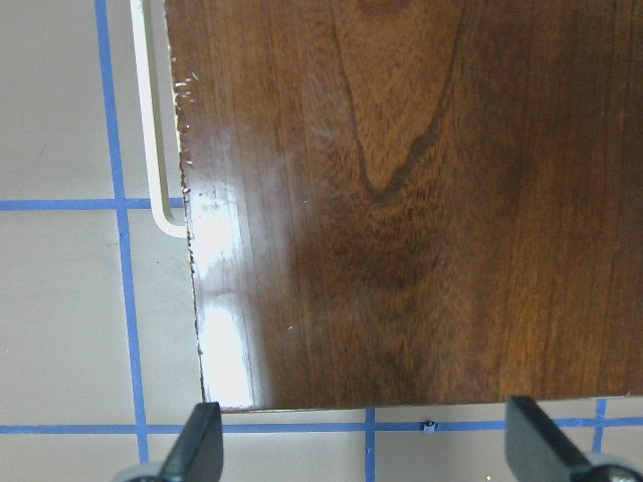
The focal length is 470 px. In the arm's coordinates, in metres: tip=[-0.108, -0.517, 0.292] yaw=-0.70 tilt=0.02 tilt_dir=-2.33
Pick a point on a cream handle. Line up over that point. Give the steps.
Cream handle: pixel (152, 119)
Where the gripper would land: (349, 329)
Offset right in the picture ≈ -0.114 m
Offset up in the picture ≈ 0.117 m
Picture right, in the arm's axes = (cos(yaw), sin(yaw)) = (cos(-0.70), sin(-0.70)) = (0.765, -0.644)
Picture up, in the arm's axes = (-sin(yaw), cos(yaw)) = (0.644, 0.765)
Move = offset right · picture right + offset up · picture up = -0.114 · (0.765, -0.644) + 0.117 · (0.644, 0.765) = (-0.012, 0.163) m
Target = tip + move = (-0.108, -0.517) + (-0.012, 0.163) = (-0.120, -0.354) m
Distance to move = √((-0.012)² + 0.163²) = 0.163 m
Lined up before moving (within 0.02 m)? 0.163 ≥ 0.02, so no
